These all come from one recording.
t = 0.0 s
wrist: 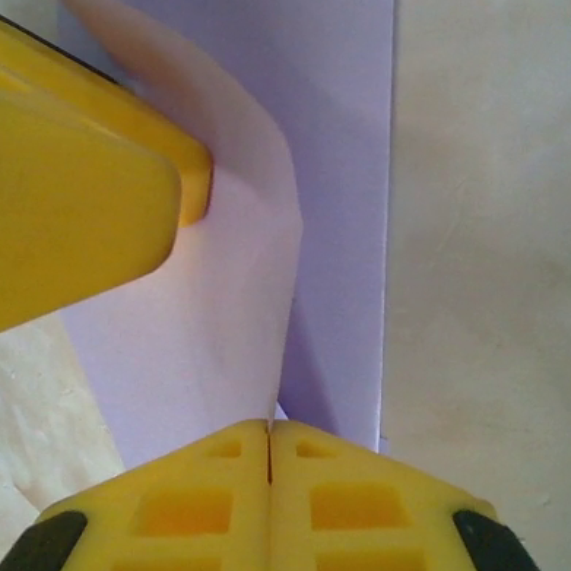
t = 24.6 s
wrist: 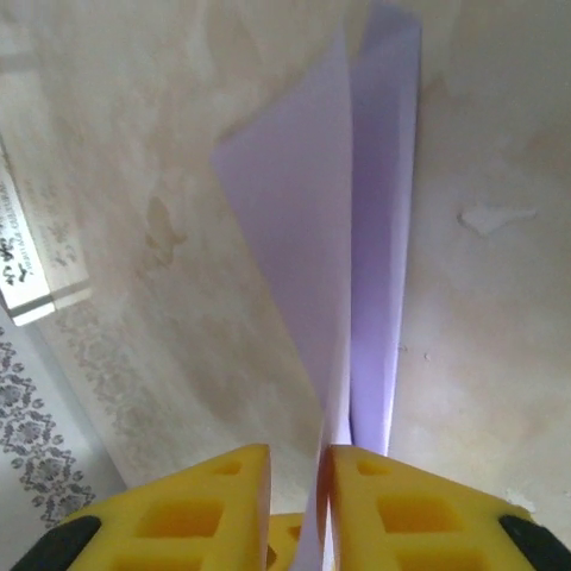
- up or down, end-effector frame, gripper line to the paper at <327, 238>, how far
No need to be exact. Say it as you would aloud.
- Three centimetres up
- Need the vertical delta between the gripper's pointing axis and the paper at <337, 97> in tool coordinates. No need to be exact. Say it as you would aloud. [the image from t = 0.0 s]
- Five centimetres up
